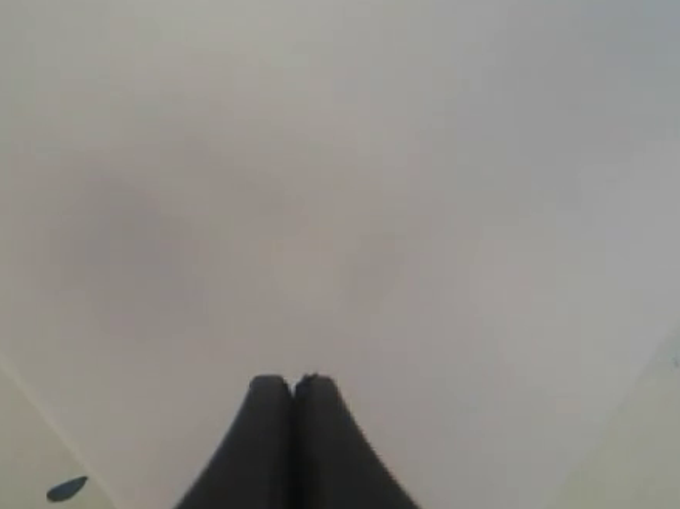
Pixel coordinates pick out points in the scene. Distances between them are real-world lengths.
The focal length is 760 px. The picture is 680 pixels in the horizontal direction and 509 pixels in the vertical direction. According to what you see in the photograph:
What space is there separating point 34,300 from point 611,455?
133 millimetres

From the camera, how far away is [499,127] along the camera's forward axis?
0.667ft

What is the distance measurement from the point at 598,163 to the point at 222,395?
0.405 ft

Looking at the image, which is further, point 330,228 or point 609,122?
point 609,122

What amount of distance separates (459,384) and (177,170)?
0.079 metres

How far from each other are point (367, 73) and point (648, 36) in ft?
0.326

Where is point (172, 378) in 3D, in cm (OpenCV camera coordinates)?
(-3.3, 2.5, 15.0)

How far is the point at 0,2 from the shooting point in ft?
0.518

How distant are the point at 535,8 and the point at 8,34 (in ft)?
0.472

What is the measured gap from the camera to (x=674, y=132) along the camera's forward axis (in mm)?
229

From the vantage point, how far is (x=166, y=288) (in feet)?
0.506

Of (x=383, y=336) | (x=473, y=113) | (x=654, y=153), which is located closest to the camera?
(x=383, y=336)

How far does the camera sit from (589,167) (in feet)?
0.695

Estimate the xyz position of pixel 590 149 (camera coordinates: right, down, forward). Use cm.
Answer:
(6.8, -2.9, 21.4)

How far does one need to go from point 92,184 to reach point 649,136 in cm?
15.7

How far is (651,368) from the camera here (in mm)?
197

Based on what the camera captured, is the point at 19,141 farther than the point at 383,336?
No

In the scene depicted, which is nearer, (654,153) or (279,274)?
(279,274)

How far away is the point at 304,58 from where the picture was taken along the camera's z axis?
0.185 meters

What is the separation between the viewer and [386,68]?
0.637 ft

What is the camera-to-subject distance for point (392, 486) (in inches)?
3.39

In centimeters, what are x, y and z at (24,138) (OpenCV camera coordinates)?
(-6.5, -2.4, 15.2)

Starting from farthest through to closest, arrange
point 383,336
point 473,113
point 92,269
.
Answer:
point 473,113
point 383,336
point 92,269
